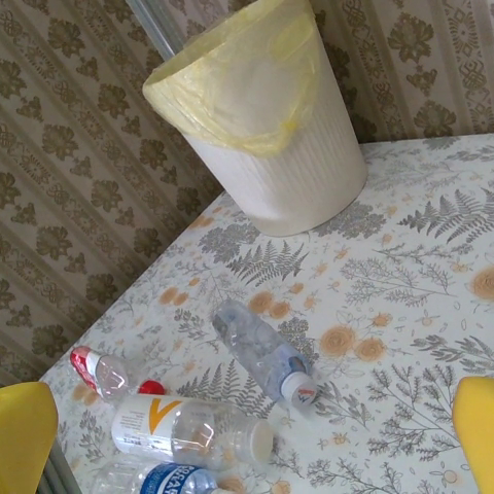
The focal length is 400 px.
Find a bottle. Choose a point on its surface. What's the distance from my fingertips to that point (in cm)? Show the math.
Where the fingertips would meet: at (255, 399), depth ≈ 9.3 cm
Bottle: at (280, 369), depth ≈ 41.1 cm
Ahead = object depth - fingertip depth = 41.1 - 9.3 = 31.8 cm
Right of the fingertips ≈ 3.0 cm
Down from the fingertips ≈ 9.0 cm
Distance = √(ahead² + right² + down²) = √(31.8² + 3.0² + 9.0²) = 33.2 cm
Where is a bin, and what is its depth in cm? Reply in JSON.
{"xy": [250, 93], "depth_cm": 48.9}
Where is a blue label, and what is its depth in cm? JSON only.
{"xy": [168, 478], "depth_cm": 35.7}
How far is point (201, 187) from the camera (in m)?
0.981
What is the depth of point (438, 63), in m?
0.574
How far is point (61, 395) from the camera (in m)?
0.660
